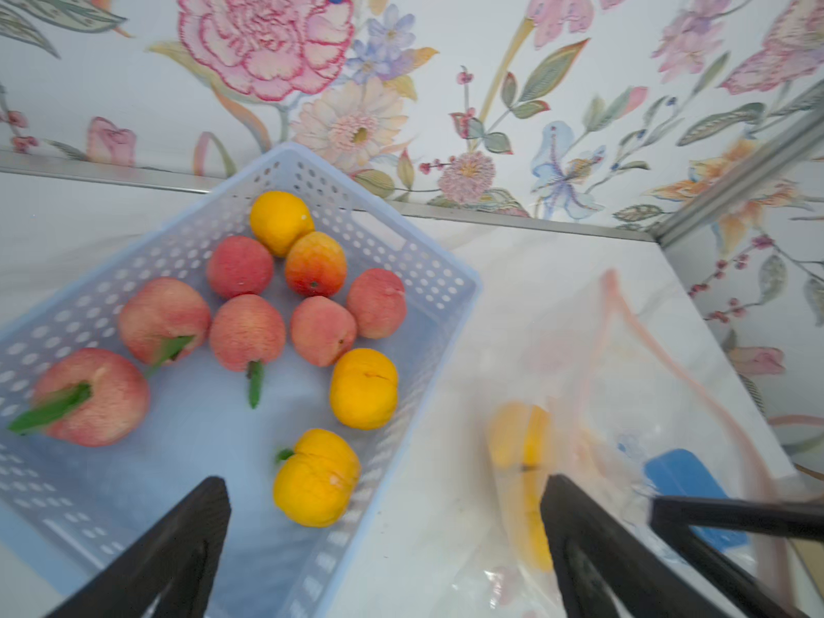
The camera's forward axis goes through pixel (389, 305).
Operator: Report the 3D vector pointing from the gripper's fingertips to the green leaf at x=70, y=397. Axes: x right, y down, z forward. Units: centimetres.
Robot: (-20.4, 0.8, 12.7)
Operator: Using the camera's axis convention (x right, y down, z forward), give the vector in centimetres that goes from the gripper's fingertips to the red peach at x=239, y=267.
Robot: (-13.3, -7.9, 21.6)
